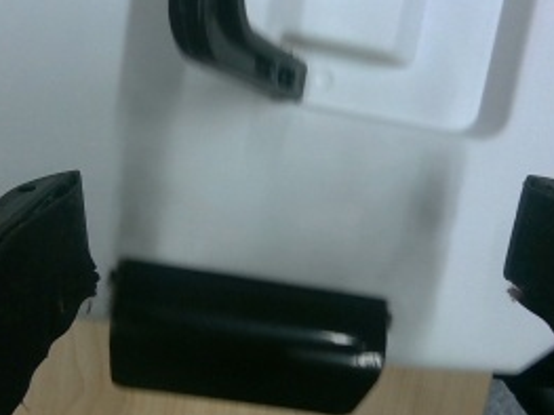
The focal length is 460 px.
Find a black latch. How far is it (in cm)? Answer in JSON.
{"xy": [247, 352], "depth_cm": 11.8}
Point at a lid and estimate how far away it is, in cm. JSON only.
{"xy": [17, 83], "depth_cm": 12.4}
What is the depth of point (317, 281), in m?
0.128
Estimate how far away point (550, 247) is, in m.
0.084
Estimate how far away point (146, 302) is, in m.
0.119
